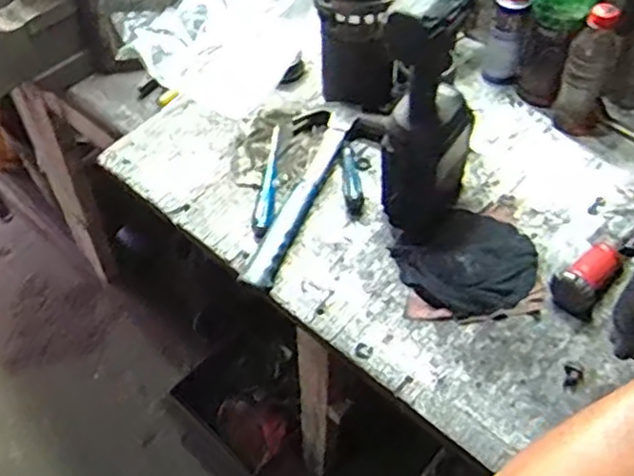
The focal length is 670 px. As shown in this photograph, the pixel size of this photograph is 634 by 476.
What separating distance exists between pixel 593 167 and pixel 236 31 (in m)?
0.585

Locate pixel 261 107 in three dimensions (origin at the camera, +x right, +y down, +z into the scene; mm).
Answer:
(-86, -204, 1035)

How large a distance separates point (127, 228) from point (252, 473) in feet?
2.216

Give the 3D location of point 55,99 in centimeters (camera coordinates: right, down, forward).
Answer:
(-47.3, -25.0, 118.2)

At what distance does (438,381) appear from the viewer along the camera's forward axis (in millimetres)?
754

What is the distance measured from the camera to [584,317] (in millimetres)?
778

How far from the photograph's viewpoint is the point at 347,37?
92.5 cm

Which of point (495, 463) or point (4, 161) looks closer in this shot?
point (495, 463)

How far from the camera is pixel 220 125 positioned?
1022 millimetres

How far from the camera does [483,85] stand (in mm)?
1057

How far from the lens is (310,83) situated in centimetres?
107.4

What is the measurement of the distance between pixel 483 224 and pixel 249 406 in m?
0.779

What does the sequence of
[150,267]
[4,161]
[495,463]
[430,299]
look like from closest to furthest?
1. [495,463]
2. [430,299]
3. [150,267]
4. [4,161]

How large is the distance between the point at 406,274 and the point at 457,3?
1.090 ft

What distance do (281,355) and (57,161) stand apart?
67.3 centimetres

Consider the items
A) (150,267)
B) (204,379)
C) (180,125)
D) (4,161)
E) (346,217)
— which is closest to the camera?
(346,217)

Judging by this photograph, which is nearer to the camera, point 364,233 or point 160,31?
point 364,233

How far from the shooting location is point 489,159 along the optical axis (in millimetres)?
950

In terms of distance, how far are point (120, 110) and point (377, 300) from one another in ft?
1.832

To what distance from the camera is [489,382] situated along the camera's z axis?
2.463 ft

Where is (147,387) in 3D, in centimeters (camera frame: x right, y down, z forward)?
(-44.0, 38.8, 174.3)

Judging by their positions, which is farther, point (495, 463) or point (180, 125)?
point (180, 125)

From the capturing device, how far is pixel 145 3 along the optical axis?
1111mm
